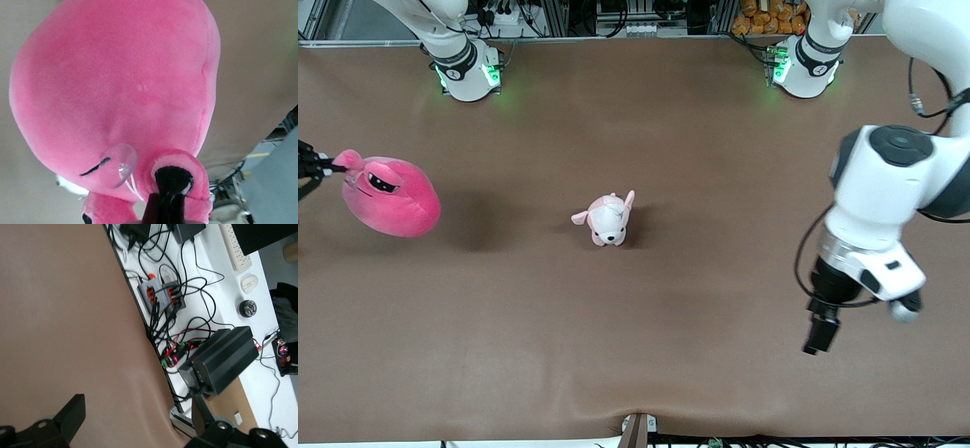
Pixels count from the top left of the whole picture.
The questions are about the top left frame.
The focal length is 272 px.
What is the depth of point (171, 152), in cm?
18.3
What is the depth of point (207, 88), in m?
0.212
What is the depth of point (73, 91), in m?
0.190
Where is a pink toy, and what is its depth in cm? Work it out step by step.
Position in the image: (116, 89)
Edge pixels: (9, 100), (213, 111)
Size in the image = sqrt((213 - 9)**2 + (111 - 100)**2) = 204 px
Physical size ~ 15.1 cm
Distance = focal length * physical size / size in the image = 272 * 15.1 / 204 = 20.1 cm
